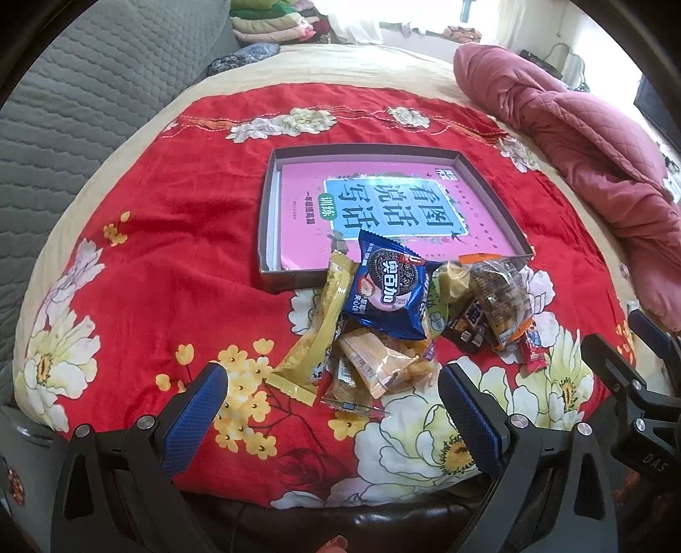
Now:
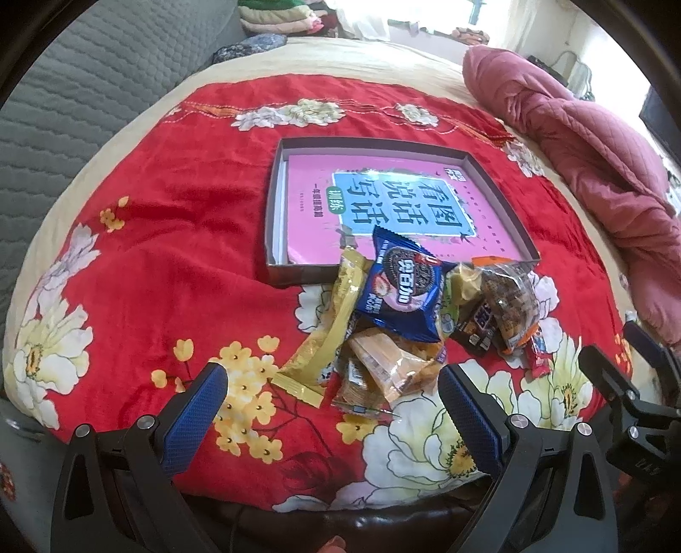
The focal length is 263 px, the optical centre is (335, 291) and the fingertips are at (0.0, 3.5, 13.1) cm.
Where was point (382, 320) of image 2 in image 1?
[369, 320]
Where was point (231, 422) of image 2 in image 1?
[229, 420]
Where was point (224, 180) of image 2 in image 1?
[220, 191]
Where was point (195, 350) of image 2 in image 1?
[196, 354]
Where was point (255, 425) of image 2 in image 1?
[250, 423]
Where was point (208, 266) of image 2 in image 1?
[206, 274]
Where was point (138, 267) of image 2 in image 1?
[141, 278]
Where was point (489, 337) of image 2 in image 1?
[481, 333]
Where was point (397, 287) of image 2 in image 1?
[381, 287]
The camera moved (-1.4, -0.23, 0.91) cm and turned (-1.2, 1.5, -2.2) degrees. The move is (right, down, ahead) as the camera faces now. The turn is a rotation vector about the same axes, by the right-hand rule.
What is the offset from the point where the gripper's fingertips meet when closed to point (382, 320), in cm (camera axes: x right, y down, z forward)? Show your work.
In image 1: (369, 320)
Lens distortion: small
Without the rotation = (369, 320) rotated by (1.2, -1.5, 2.2) degrees = (361, 316)
Disparity in x = 361 - 382 = -21 px
Pixels from centre = 361 - 335 = 26 px
Depth = (focal length * move right - pixels from centre * move ahead) / disparity = (263 * (-1.4) - 26 * 0.91) / (-21) = (-368.2 - 23.66) / (-21) = -391.86 / (-21) = 18.7 cm
Right of the camera = (x - centre x) * depth / focal length = (382 - 335) * 18.7 / 263 = 3.3 cm
Down from the camera = (y - centre y) * depth / focal length = (320 - 291) * 18.7 / 263 = 2.1 cm
Offset = (right, down, depth) - fingertips = (3.3, 2.1, 18.7) - (0.0, 3.5, 13.1) = (3.3, -1.4, 5.6) cm
Is that point where the fingertips would close? no
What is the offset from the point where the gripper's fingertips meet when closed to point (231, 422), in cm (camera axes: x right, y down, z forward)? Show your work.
In image 1: (229, 420)
Lens distortion: too large to triangulate
Estimated depth ~ 15.5 cm
Right of the camera ~ -7.2 cm
Down from the camera ~ 9.0 cm
Offset = (right, down, depth) - fingertips = (-7.2, 9.0, 15.5) - (0.0, 3.5, 13.1) = (-7.2, 5.5, 2.4) cm
Is that point where the fingertips would close? no
